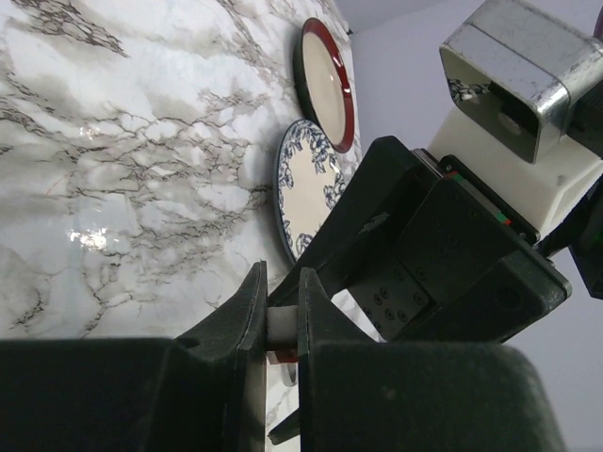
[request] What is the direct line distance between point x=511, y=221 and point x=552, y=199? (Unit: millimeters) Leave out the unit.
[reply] 16
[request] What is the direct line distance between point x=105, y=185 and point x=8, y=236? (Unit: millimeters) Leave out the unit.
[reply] 64
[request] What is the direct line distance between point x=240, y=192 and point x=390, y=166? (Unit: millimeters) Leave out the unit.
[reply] 235
